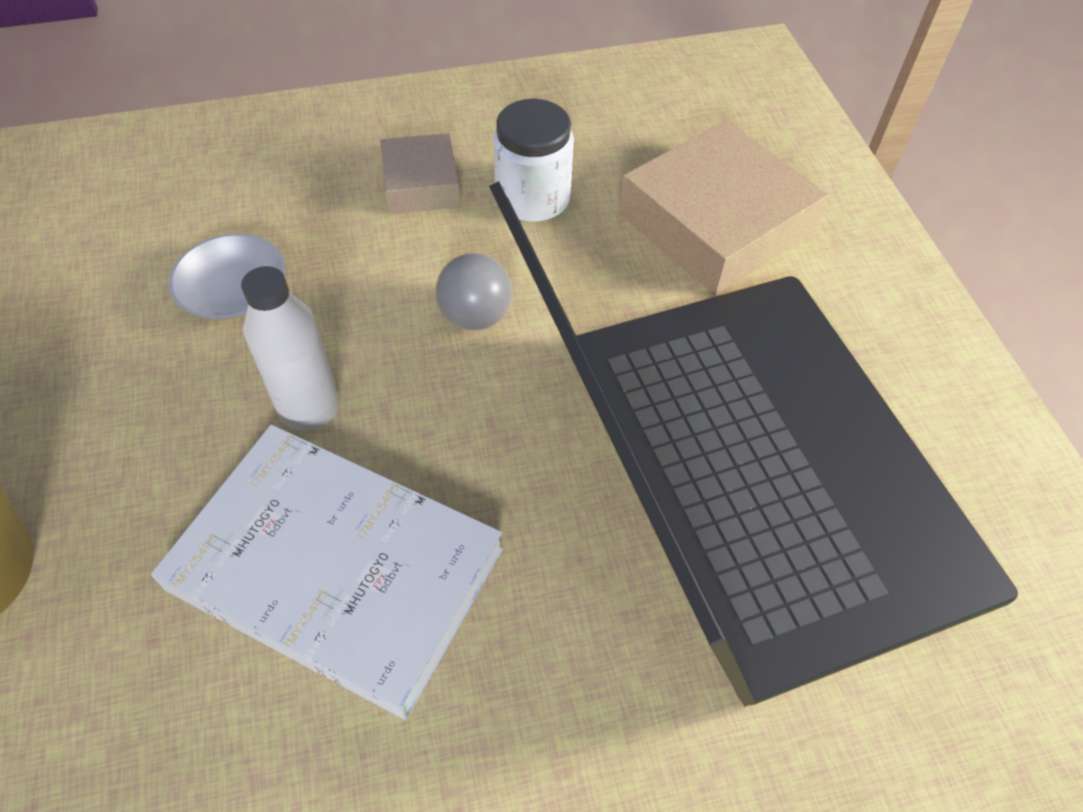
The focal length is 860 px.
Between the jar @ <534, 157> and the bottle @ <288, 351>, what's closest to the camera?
Should be the bottle.

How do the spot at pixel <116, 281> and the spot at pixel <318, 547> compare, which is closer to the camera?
Closer: the spot at pixel <318, 547>

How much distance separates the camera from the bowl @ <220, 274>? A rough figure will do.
It's 80 centimetres away.

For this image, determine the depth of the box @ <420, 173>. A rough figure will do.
Somewhere near 84 centimetres.

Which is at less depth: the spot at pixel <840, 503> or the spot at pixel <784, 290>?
I'd say the spot at pixel <840, 503>.

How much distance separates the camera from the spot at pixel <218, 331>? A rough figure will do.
About 76 centimetres from the camera.

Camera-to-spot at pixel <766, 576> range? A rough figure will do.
Maybe 63 centimetres.

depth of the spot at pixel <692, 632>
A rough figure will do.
The depth is 62 centimetres.

